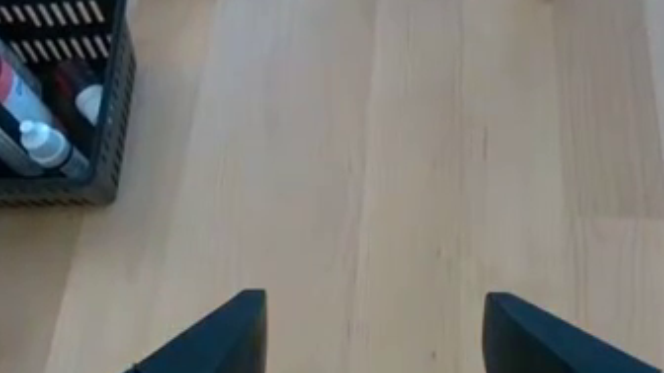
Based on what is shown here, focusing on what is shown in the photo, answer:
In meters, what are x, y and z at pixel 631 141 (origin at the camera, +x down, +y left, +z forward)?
(-0.022, -0.145, 0.314)

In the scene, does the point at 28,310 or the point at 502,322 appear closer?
the point at 502,322

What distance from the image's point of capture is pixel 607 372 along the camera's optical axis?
0.074 metres

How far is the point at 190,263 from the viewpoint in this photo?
1.004 feet

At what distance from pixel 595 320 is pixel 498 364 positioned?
205mm

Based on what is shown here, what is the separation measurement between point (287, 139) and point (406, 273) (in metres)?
0.093

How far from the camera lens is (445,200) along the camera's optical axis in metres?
0.309

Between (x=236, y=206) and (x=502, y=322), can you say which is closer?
(x=502, y=322)

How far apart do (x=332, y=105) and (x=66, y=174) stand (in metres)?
0.140

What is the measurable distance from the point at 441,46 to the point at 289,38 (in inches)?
3.28

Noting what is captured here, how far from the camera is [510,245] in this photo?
297 mm

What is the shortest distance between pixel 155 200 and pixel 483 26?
0.197m

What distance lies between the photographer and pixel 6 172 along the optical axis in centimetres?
32.8

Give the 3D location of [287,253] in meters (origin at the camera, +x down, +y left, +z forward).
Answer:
(0.032, 0.022, 0.304)

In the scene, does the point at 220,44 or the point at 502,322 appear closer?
the point at 502,322

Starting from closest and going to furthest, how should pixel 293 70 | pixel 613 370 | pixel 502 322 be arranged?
pixel 613 370 → pixel 502 322 → pixel 293 70

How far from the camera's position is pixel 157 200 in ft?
1.058

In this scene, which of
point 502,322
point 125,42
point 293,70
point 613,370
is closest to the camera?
point 613,370

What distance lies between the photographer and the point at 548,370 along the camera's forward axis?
81 mm

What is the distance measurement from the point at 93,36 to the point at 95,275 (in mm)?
127

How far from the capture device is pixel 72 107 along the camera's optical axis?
1.106ft

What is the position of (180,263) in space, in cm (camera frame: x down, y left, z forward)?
(3.7, 7.3, 30.6)

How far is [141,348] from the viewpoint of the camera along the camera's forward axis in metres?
0.290
